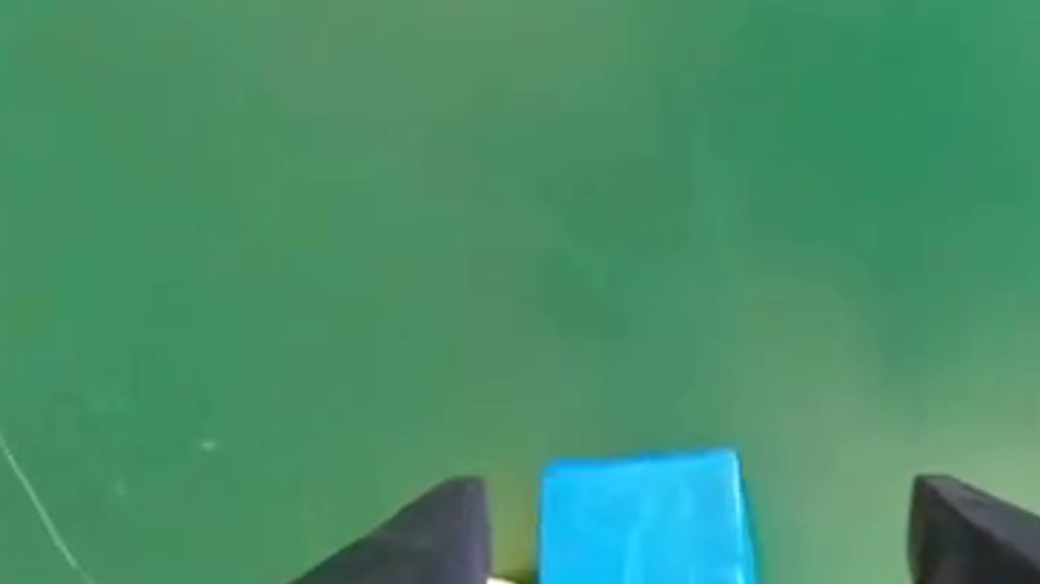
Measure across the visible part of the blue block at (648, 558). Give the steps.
True size ≈ 3.1 cm
Edge pixels: (539, 561), (751, 557)
Size in pixels = √((751 - 539)² + (561 - 557)²) = 212 px
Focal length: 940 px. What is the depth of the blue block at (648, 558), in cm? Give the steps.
Distance = focal length × true size / size in pixels = 940 × 3.1 / 212 = 13.7 cm
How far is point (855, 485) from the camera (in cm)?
14.3
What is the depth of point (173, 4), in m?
0.13
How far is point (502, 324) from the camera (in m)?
0.14
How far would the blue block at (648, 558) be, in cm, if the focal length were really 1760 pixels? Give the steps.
Distance = focal length × true size / size in pixels = 1760 × 3.1 / 212 = 25.7 cm
